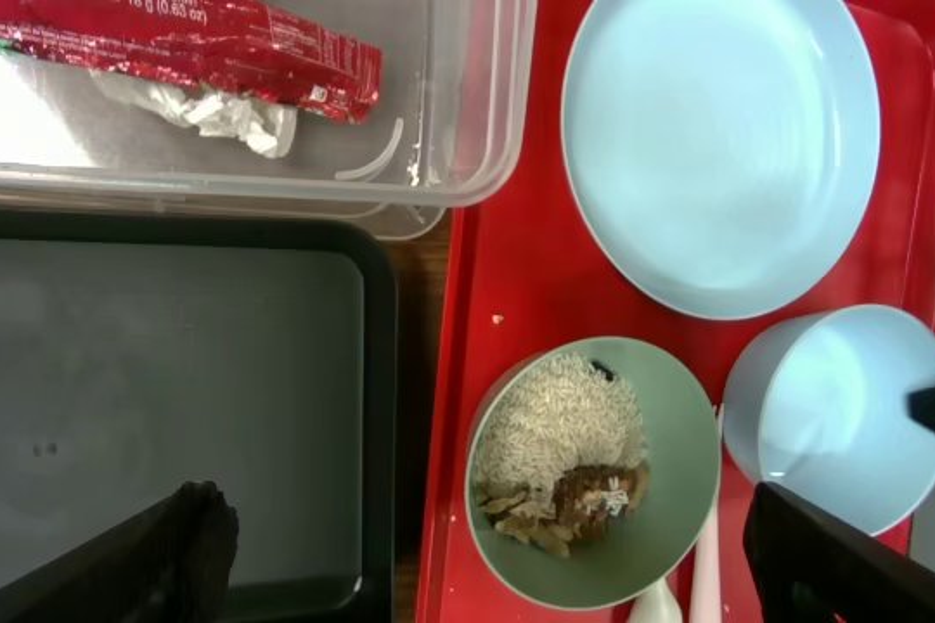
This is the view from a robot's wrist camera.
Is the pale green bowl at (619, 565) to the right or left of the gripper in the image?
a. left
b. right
b. right
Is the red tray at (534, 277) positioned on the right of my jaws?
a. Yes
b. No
a. Yes
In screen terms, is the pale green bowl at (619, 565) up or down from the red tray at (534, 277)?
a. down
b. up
a. down
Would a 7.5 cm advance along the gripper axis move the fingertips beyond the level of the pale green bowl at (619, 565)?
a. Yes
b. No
b. No
